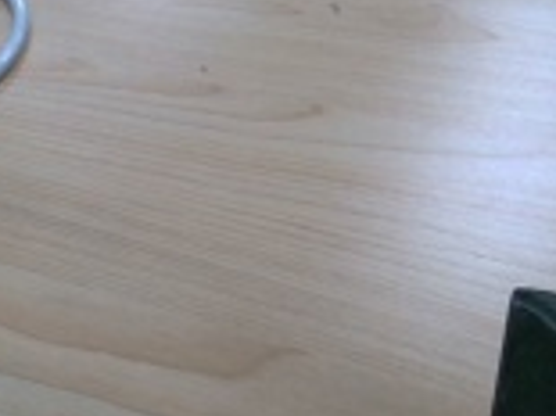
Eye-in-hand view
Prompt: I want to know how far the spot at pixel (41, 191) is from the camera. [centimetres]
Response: 21cm

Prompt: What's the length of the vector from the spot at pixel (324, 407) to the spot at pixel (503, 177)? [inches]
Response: 4in

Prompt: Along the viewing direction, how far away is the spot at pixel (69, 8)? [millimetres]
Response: 293mm

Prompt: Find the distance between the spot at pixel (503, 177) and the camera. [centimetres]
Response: 23cm

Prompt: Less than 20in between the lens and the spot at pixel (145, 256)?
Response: yep

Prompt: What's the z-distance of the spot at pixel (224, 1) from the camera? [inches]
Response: 12in

